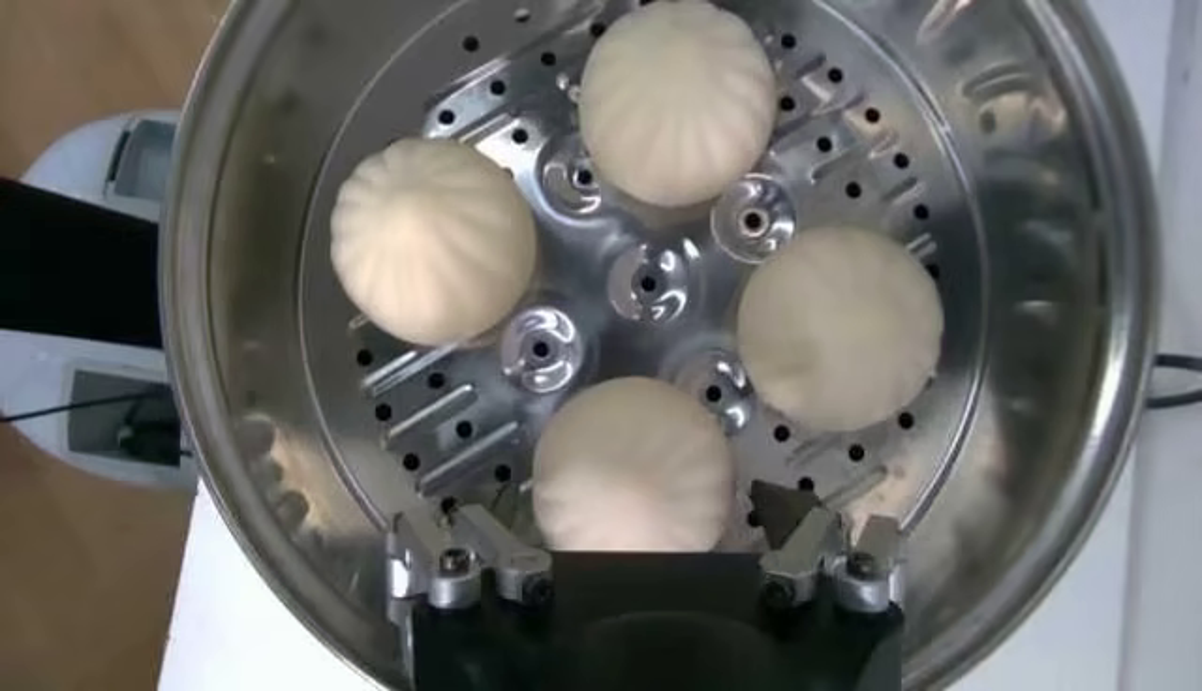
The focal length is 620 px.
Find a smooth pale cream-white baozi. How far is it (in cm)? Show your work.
Pixel: (432, 224)
Edge pixels: (358, 167), (506, 314)
Apparent size = √((506 - 358)² + (314 - 167)²) = 209 px
Physical size ≈ 7.2 cm
Depth = focal length × physical size / apparent size = 620 × 7.2 / 209 = 21.4 cm
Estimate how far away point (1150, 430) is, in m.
0.39
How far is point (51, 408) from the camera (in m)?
0.87
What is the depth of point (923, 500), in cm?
24.5
